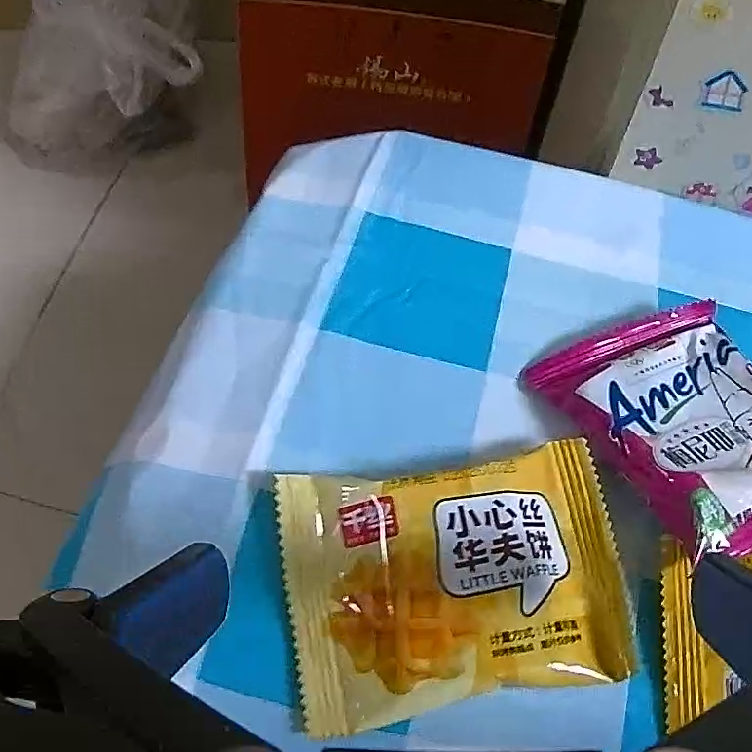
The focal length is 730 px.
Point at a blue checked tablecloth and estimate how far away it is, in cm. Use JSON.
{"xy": [427, 283], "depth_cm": 23.4}
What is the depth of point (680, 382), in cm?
21.1
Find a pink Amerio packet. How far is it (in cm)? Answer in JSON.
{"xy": [688, 434], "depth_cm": 19.7}
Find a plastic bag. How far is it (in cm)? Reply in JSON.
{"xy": [104, 67], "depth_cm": 49.9}
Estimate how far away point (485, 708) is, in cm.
16.6
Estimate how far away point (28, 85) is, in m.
0.545
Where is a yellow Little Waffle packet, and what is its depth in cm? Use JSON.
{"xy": [449, 600], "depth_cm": 16.8}
